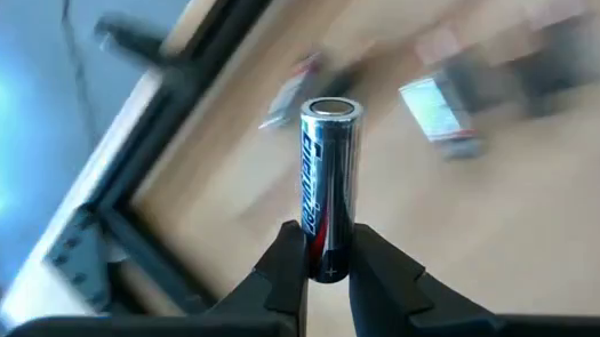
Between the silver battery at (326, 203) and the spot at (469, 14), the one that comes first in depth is the silver battery at (326, 203).
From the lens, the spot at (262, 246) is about twenty-four centimetres away.
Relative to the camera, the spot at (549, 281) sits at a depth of twenty centimetres.
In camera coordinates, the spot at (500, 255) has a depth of twenty centimetres.
